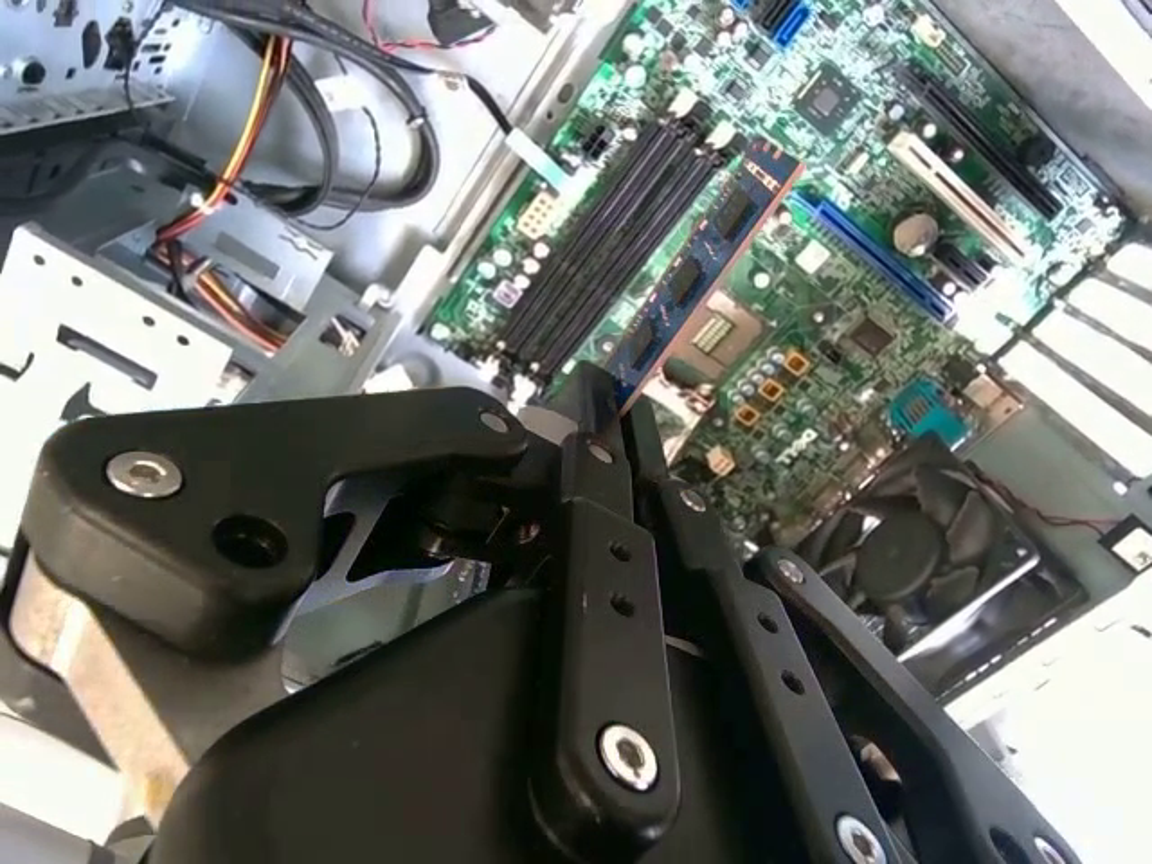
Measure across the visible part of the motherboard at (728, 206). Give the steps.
Actual span ≈ 24.2 cm
Edges: (574, 105), (996, 381)
Apparent span = √((996 - 574)² + (381 - 105)²) = 504 px
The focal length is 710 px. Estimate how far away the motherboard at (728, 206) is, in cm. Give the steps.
Distance from the camera = focal length × actual span / apparent span = 710 × 24.2 / 504 = 34.1 cm
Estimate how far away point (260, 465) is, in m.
0.079
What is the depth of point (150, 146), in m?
0.274
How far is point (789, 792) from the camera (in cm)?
6.7
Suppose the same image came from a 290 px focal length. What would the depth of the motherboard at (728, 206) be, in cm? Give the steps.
Distance from the camera = focal length × actual span / apparent span = 290 × 24.2 / 504 = 13.9 cm
